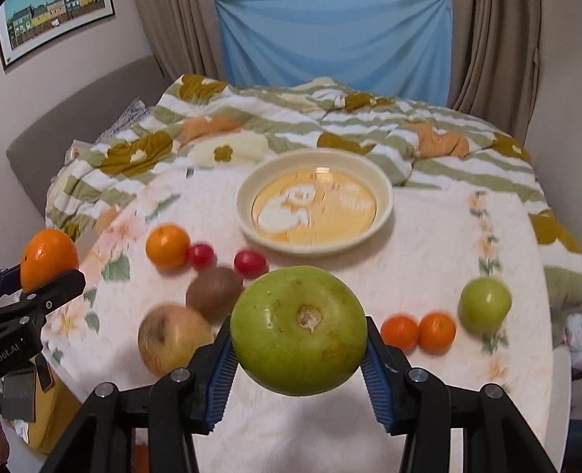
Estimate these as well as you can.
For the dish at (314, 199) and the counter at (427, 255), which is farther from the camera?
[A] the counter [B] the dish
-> [B]
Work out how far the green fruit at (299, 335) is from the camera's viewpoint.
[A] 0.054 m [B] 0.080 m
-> [B]
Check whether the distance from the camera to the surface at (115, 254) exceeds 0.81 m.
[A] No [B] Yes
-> [A]
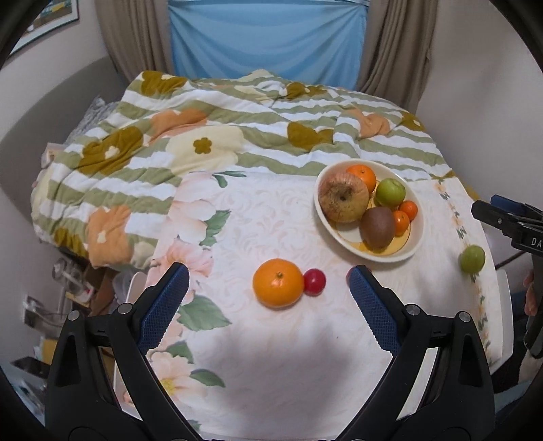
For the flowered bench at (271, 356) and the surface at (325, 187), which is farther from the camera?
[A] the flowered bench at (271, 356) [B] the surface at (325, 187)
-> [B]
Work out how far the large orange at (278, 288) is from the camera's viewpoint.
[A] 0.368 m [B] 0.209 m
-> [B]
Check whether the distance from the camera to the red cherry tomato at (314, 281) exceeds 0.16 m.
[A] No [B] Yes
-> [B]
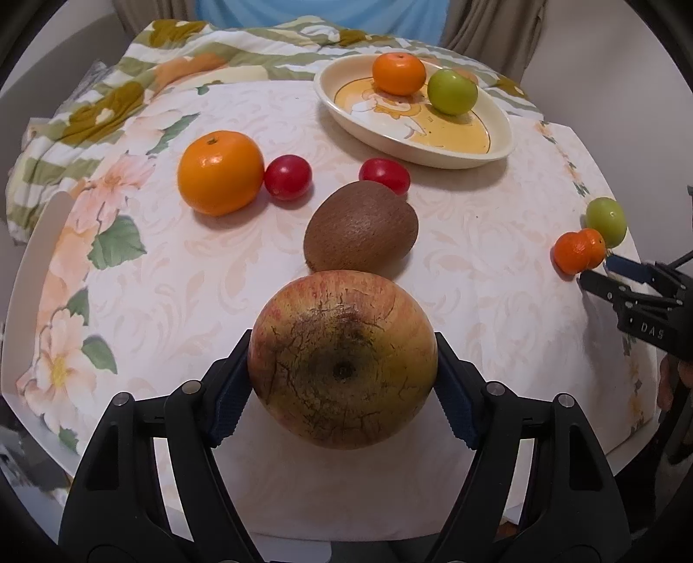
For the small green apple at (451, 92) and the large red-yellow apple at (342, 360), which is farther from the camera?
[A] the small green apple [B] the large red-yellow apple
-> [A]
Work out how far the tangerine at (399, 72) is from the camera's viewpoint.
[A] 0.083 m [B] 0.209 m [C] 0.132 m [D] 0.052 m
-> [B]
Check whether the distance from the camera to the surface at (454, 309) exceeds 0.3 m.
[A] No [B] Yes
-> [A]
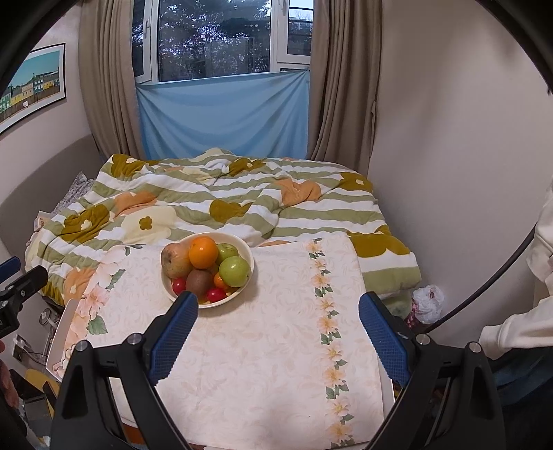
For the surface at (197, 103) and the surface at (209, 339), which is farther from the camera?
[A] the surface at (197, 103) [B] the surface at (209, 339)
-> [A]
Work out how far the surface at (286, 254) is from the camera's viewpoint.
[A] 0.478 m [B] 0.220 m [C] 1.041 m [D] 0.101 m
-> [A]
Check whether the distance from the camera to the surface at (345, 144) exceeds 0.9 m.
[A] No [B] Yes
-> [B]
